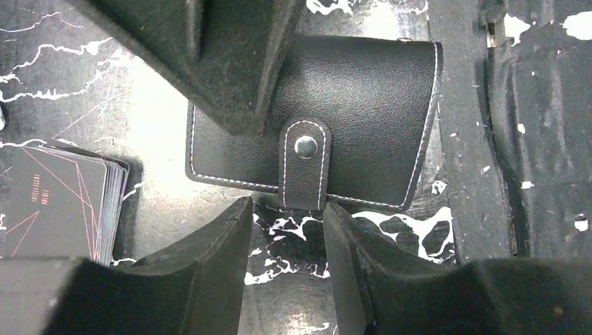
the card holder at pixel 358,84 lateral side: Right.
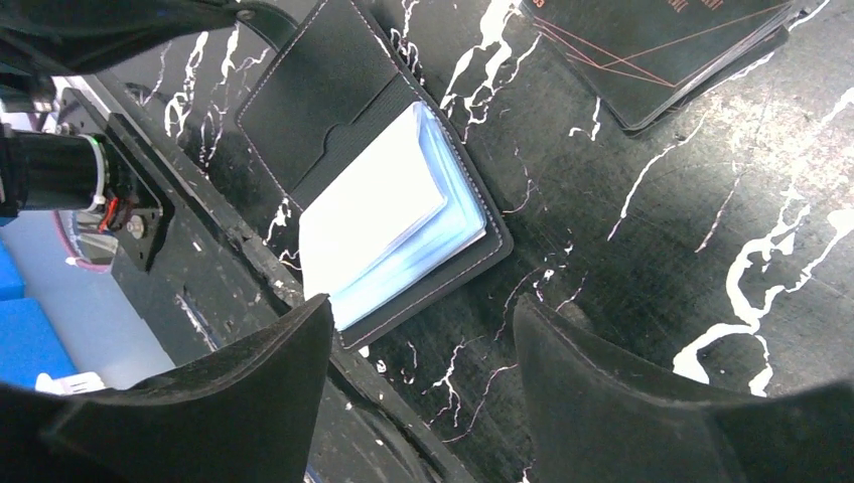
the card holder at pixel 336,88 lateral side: Left.
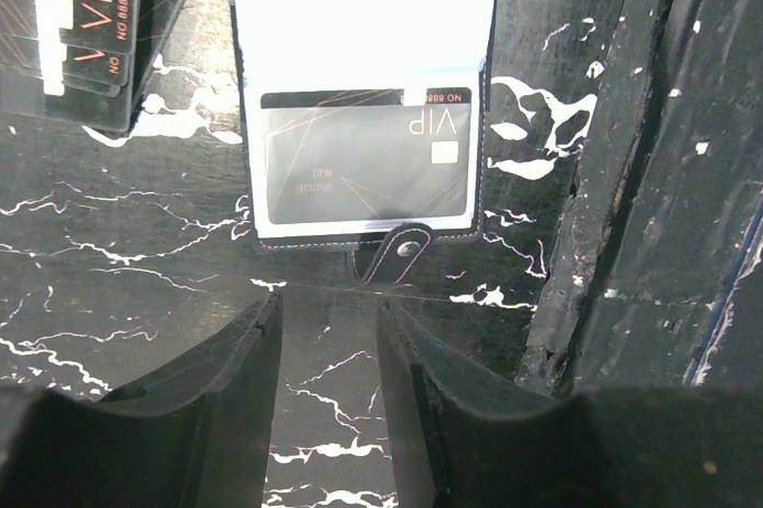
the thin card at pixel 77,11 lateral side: Left.
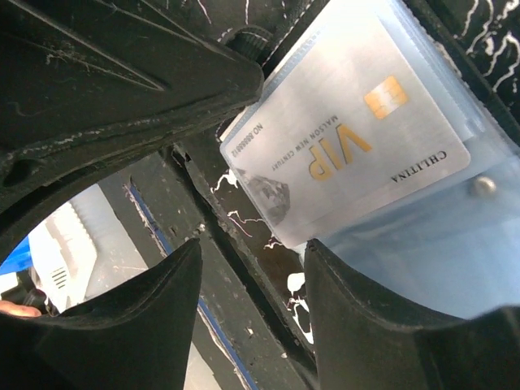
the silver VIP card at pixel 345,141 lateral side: Right.
